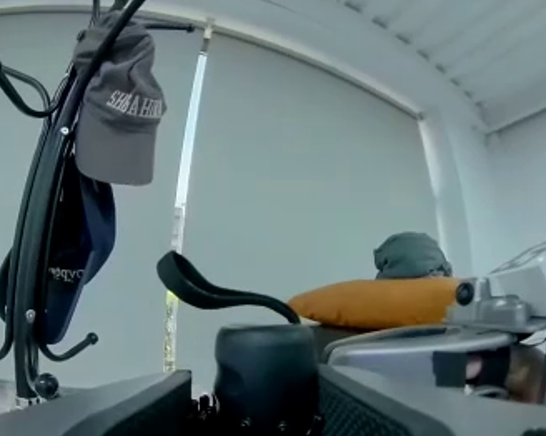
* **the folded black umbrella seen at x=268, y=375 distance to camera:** 3 in.
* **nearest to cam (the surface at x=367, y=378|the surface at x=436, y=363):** The surface at x=367, y=378.
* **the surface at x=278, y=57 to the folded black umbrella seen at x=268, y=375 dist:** 68 in.
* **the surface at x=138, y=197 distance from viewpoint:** 35 in.
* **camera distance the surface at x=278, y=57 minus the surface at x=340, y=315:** 32 in.
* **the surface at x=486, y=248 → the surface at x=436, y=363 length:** 86 in.
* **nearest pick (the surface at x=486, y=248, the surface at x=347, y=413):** The surface at x=347, y=413.
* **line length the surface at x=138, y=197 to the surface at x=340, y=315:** 32 in.
